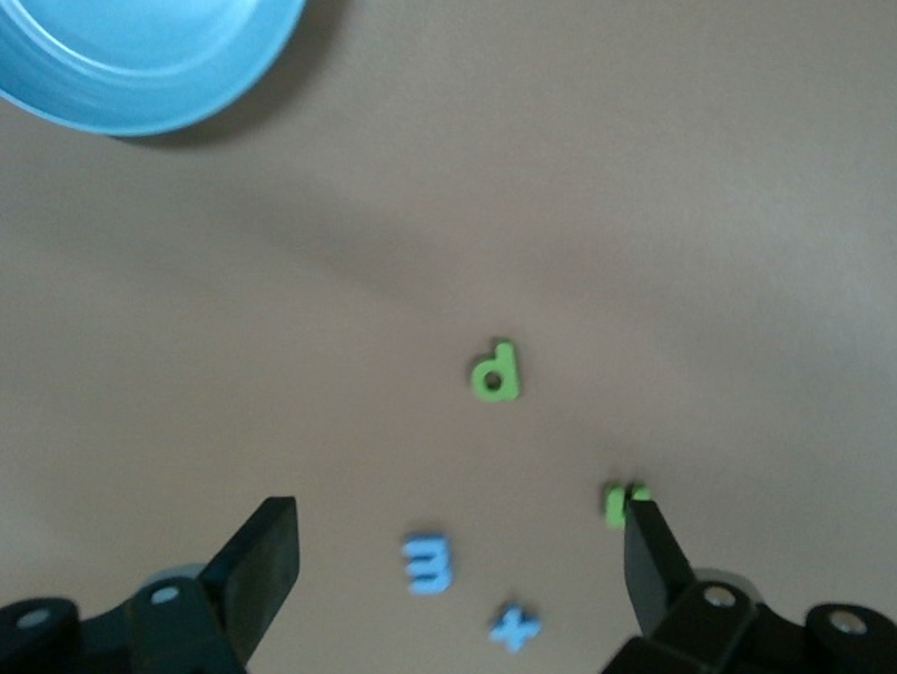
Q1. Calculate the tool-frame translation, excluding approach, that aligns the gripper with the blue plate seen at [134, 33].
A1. Left: 0.163 metres; up: 0.183 metres.

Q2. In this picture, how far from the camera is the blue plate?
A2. 0.282 metres.

